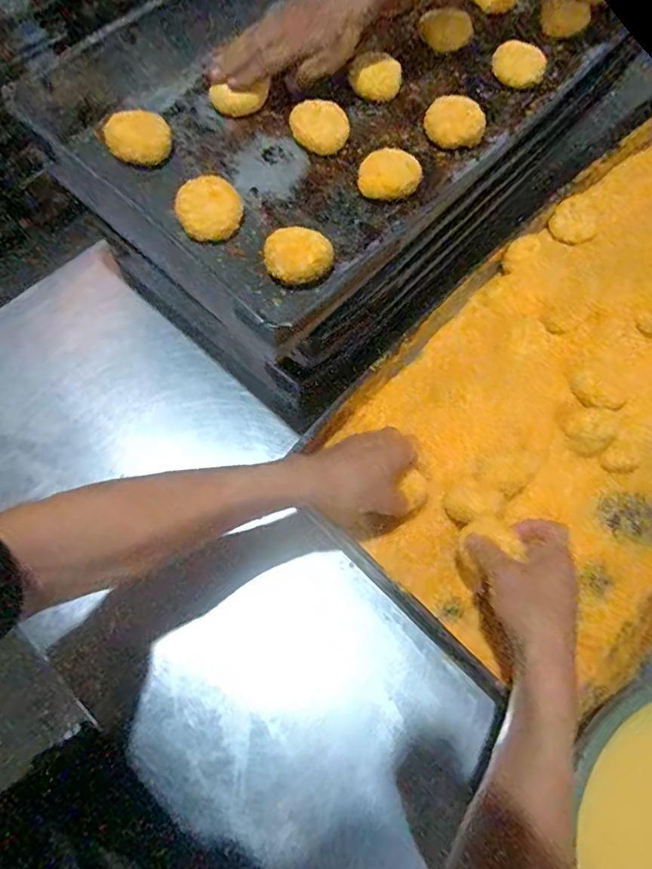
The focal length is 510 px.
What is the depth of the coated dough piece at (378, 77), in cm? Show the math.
Endpoints: (348, 77), (402, 77)
Actual size ~ 6.2 cm
Size in pixels = 402 - 348 = 54 px
Depth = focal length * actual size / size in pixels = 510 * 6.2 / 54 = 58.6 cm
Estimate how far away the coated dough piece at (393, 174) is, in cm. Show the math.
Endpoints: (357, 174), (422, 174)
Actual size ~ 6.7 cm
Size in pixels = 422 - 357 = 65 px
Depth = focal length * actual size / size in pixels = 510 * 6.7 / 65 = 52.6 cm
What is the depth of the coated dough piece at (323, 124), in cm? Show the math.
Endpoints: (289, 128), (350, 128)
Actual size ~ 6.5 cm
Size in pixels = 350 - 289 = 61 px
Depth = focal length * actual size / size in pixels = 510 * 6.5 / 61 = 54.3 cm
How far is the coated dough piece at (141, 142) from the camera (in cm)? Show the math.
Endpoints: (101, 135), (172, 135)
Actual size ~ 7.4 cm
Size in pixels = 172 - 101 = 71 px
Depth = focal length * actual size / size in pixels = 510 * 7.4 / 71 = 53.2 cm
